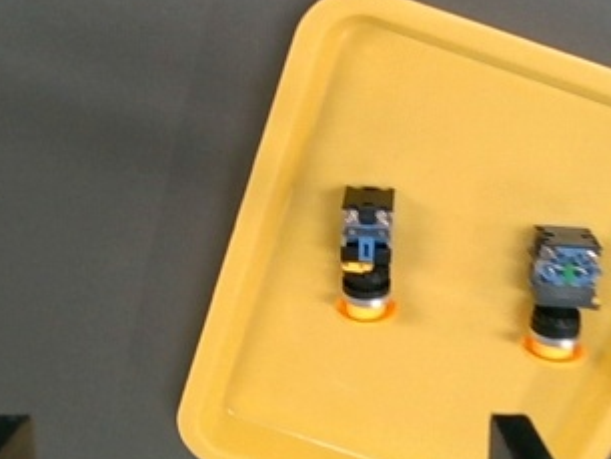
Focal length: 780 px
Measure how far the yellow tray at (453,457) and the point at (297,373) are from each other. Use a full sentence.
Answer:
Measured point to point, the yellow tray at (453,457) and the point at (297,373) are 12.4 cm apart.
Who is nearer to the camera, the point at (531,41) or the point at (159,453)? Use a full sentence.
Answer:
Of the two, the point at (531,41) and the point at (159,453), the one nearest the camera is the point at (531,41).
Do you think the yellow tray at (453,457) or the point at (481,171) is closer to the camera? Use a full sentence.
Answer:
Looking at the yellow tray at (453,457) and the point at (481,171), the camera sits closer to the point at (481,171).
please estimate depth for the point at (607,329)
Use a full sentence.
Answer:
The picture puts the point at (607,329) at a depth of 49.4 cm.
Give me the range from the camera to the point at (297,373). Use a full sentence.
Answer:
The z-distance from the camera to the point at (297,373) is 53.3 cm.
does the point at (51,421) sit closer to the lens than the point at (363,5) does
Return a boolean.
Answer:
False
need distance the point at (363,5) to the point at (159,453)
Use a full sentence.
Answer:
The 3D distance between the point at (363,5) and the point at (159,453) comes to 35.8 cm.
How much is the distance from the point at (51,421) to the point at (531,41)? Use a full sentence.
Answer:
The distance of the point at (51,421) from the point at (531,41) is about 42.3 cm.
